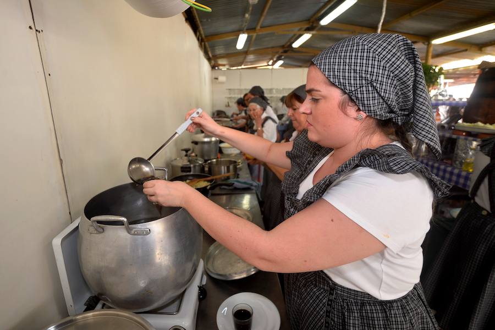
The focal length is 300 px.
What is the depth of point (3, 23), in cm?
75.2
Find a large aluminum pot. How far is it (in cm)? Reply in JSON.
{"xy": [137, 249], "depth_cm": 78.3}
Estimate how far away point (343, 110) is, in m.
0.880
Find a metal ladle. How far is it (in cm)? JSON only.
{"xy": [146, 165], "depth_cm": 106.6}
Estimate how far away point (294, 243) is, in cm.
76.4
